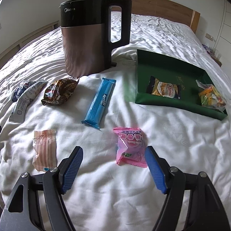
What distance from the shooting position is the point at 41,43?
0.524m

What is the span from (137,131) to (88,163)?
98mm

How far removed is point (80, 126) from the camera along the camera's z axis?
19.4 cm

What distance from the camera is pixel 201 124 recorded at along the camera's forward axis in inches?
7.75

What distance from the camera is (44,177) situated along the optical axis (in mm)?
58

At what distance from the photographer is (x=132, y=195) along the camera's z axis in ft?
0.418

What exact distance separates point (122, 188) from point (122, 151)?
0.058 metres

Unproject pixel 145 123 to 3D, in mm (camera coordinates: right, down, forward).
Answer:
(56, 14, 201)

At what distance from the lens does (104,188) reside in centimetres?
13.6

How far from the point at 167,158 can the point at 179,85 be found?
0.228m

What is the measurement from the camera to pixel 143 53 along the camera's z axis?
326mm

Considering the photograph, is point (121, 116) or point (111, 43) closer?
point (121, 116)

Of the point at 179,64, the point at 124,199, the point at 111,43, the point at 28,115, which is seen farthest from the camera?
the point at 179,64

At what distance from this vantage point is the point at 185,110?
0.698ft

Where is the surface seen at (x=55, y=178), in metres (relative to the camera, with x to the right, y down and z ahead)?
(-0.043, 0.046, 0.061)

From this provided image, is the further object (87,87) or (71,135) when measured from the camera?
(87,87)

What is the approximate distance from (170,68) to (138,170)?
0.336 m
